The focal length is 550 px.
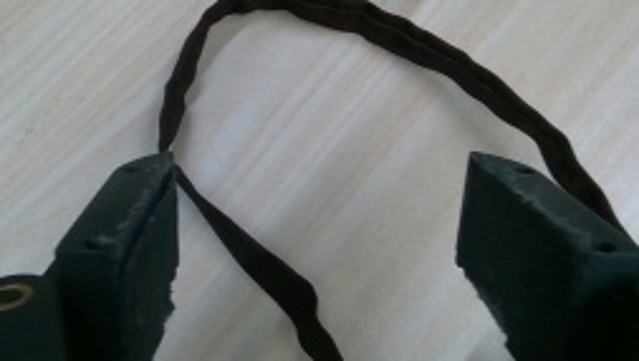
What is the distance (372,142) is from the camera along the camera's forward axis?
0.180 metres

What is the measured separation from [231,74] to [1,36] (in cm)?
8.5

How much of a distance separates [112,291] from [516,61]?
161 mm

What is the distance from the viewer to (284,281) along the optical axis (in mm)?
167

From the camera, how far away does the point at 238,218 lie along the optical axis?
17.3 centimetres

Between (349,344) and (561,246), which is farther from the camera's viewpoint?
(349,344)

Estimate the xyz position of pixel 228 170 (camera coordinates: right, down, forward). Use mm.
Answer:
(-30, -3, 177)

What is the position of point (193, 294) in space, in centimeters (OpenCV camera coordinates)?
(-3.9, 3.5, 16.7)

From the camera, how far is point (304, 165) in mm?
178

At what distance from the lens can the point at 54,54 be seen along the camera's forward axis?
0.184 m

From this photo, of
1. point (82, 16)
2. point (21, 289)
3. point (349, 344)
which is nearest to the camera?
point (21, 289)

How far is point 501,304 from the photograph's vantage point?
9.2 centimetres

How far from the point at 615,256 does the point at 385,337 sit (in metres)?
0.103

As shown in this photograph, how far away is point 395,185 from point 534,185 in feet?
0.287

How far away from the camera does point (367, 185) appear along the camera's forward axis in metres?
0.177

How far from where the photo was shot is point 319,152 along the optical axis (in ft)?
0.587

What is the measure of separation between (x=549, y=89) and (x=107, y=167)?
14.8 centimetres

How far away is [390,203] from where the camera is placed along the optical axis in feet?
0.577

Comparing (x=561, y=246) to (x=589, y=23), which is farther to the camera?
(x=589, y=23)

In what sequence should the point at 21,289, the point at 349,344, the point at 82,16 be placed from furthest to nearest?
the point at 82,16 → the point at 349,344 → the point at 21,289

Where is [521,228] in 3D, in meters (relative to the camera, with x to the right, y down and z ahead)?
(0.030, 0.007, 0.086)

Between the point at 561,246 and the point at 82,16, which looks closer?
the point at 561,246

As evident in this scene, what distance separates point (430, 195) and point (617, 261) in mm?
105
